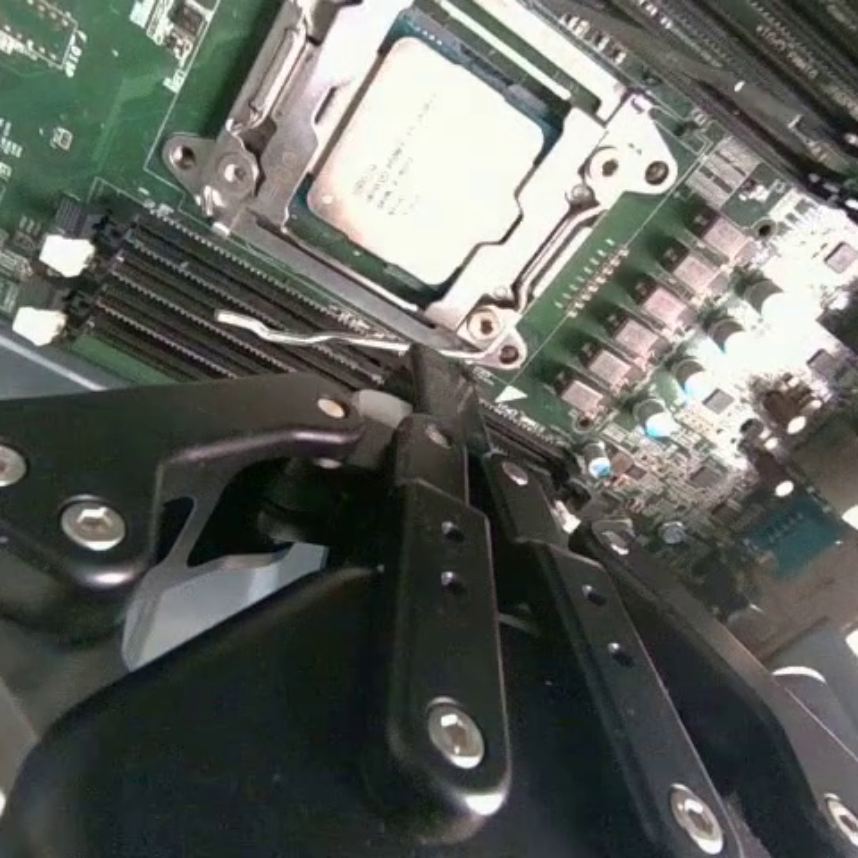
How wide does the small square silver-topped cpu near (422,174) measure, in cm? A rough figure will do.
4 cm

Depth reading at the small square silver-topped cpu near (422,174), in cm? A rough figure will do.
16 cm

